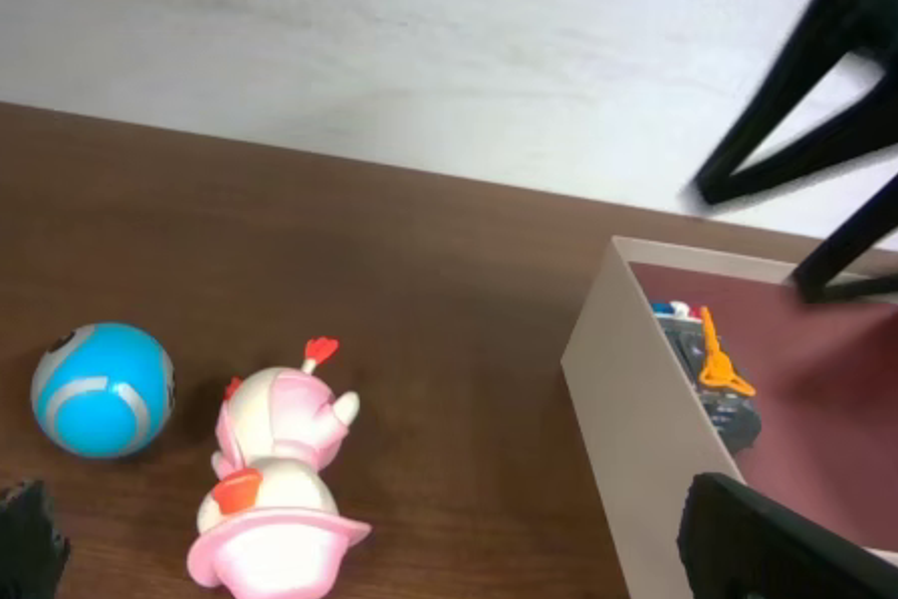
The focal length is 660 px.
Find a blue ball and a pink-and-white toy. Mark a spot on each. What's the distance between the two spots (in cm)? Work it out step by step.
Blue ball: pixel (105, 370), depth ≈ 26.6 cm
Pink-and-white toy: pixel (276, 539), depth ≈ 22.7 cm
Difference across the image ≈ 9.3 cm
Depth difference = 26.6 - 22.7 = 3.9 cm
Total distance = √(difference across the image² + depth difference²) = √(9.3² + 3.9²) = 10.1 cm
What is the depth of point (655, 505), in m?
0.278
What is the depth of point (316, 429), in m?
0.275
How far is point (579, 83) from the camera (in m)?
0.580
